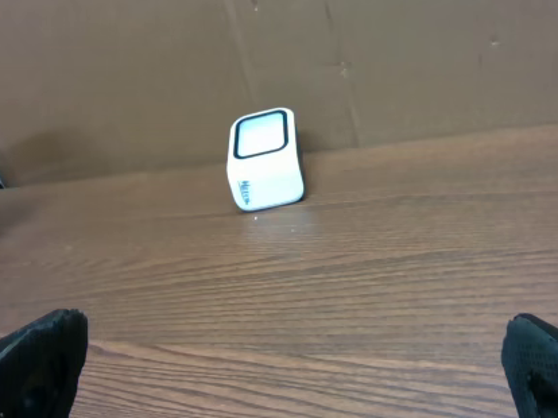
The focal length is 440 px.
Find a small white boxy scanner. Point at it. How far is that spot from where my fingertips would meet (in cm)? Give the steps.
Where the fingertips would meet: pixel (295, 334), depth ≈ 9.5 cm
Small white boxy scanner: pixel (263, 167), depth ≈ 53.0 cm
Forward = object depth − fingertip depth = 53.0 − 9.5 = 43.5 cm
Right of the fingertips ≈ -4.0 cm
Down from the fingertips ≈ -4.2 cm
Distance = √(forward² + right² + down²) = √(43.5² + (-4.0)² + (-4.2)²) = 43.9 cm
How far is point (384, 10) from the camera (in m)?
0.556
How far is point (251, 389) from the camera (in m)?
0.313
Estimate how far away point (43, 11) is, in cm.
71.7
